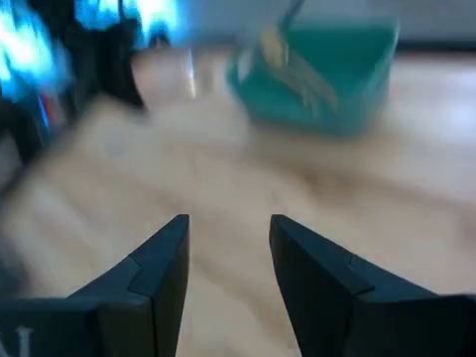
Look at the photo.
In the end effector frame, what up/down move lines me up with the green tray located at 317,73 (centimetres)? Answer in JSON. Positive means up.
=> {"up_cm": 3.1}
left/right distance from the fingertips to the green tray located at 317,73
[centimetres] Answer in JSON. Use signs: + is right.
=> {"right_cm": 15.7}
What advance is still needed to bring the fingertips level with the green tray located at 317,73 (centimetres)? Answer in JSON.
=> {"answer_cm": 41.8}
